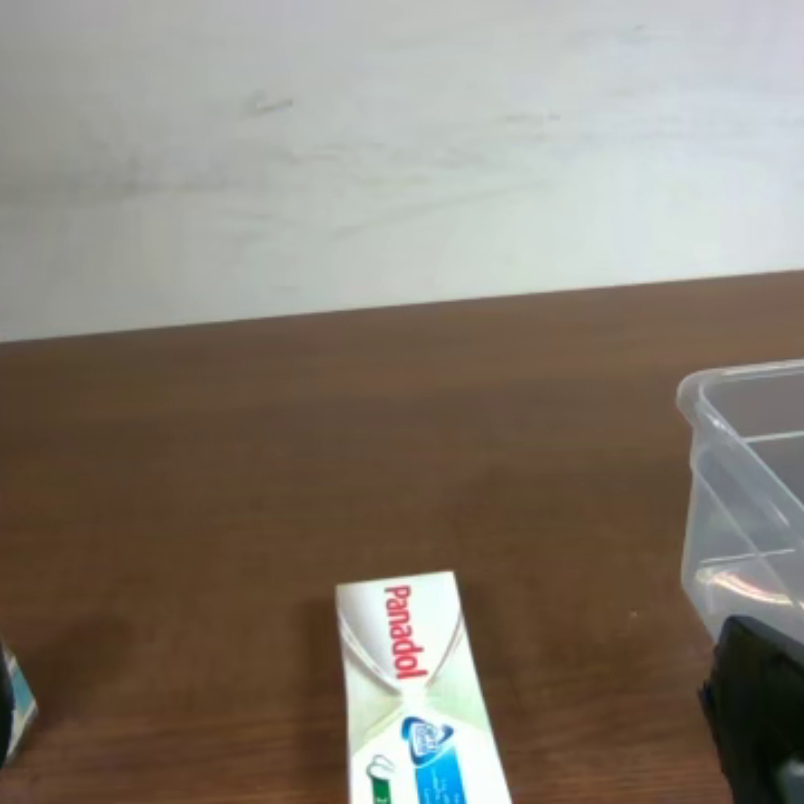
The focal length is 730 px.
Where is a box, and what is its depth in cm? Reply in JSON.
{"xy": [420, 733], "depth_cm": 23.9}
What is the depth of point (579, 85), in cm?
54.3
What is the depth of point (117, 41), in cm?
50.8
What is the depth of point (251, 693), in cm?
29.0
